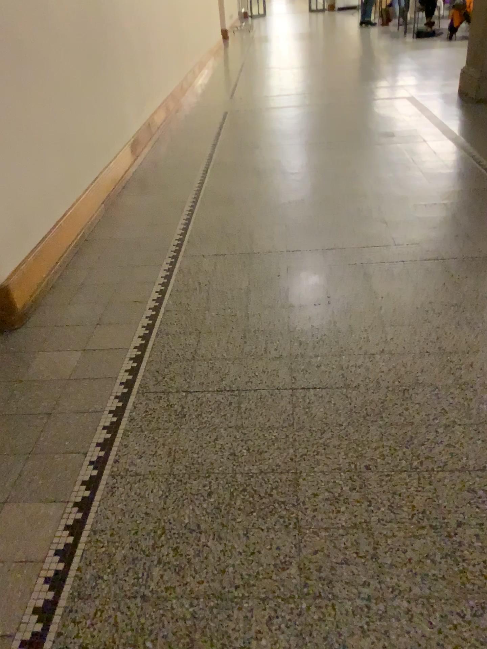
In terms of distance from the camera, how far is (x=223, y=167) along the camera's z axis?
14.3 feet

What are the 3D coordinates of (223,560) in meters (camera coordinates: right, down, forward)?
(-0.05, 0.65, 1.42)

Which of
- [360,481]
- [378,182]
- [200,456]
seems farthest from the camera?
[378,182]

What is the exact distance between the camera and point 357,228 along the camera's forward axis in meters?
3.15

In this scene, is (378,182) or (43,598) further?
(378,182)

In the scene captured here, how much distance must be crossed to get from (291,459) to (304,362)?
19.8 inches

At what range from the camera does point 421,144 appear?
14.6ft

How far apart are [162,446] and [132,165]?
335 centimetres

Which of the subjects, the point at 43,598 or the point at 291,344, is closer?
the point at 43,598

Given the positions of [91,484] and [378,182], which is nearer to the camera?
[91,484]

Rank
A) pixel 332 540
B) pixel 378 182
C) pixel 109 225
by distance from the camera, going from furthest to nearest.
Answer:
pixel 378 182 > pixel 109 225 > pixel 332 540

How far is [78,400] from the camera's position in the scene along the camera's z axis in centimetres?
203

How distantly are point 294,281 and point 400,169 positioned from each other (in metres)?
1.80

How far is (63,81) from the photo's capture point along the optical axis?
10.6 ft

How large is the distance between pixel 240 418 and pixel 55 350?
0.95 m

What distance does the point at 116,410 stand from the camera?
1.97 meters

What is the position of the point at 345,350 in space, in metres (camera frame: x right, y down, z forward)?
(0.41, 0.13, 2.16)

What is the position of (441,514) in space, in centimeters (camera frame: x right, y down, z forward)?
(55, 55, 149)

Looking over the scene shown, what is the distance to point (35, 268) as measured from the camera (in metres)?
2.68

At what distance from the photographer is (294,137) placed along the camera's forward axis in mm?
4934

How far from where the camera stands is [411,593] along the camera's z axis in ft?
4.30

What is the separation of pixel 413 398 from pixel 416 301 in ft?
2.16

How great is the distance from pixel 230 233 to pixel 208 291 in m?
0.69
